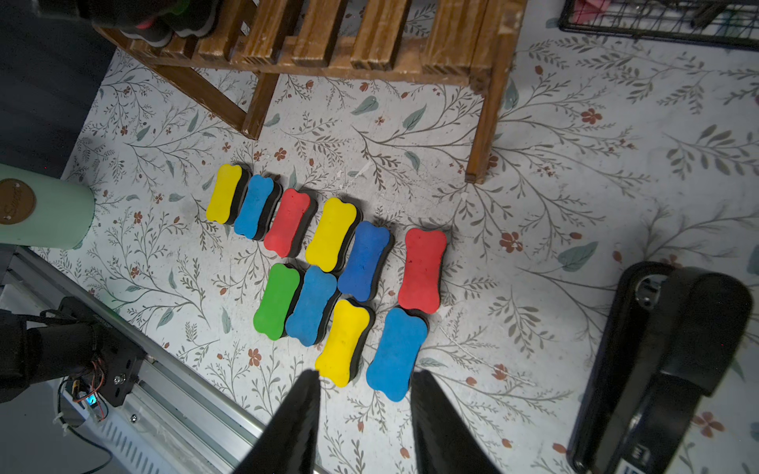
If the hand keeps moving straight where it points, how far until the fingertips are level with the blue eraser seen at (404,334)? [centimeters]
Around 11.5 cm
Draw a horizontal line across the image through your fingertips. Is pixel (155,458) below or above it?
Below
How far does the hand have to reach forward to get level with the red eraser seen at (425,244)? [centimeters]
Around 15.5 cm
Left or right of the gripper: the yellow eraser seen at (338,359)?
Left
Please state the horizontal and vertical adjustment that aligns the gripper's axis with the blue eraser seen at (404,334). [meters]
Right by 0.032 m / down by 0.098 m
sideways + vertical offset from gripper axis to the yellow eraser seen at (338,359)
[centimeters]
Left by 2.9 cm / down by 12.7 cm
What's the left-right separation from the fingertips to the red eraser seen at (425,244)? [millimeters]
Right by 52 mm
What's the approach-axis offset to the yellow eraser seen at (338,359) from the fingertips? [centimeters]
Around 11.4 cm
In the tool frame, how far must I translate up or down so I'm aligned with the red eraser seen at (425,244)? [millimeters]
Down by 32 mm
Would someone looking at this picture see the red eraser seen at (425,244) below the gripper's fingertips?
No
